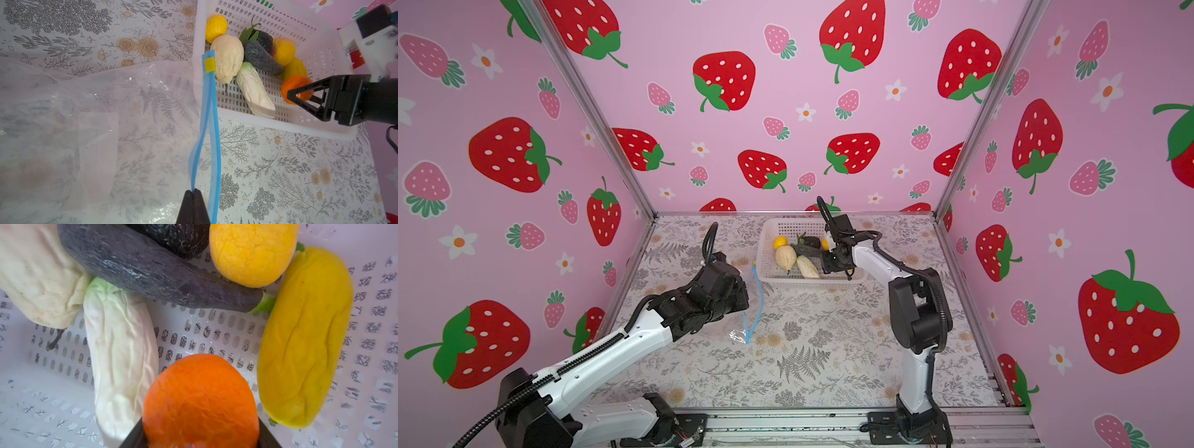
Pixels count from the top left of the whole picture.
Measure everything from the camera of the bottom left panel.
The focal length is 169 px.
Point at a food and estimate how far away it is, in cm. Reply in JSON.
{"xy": [254, 235], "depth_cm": 9.8}
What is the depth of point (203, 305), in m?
0.125
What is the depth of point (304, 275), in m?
0.115
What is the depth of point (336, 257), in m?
0.118
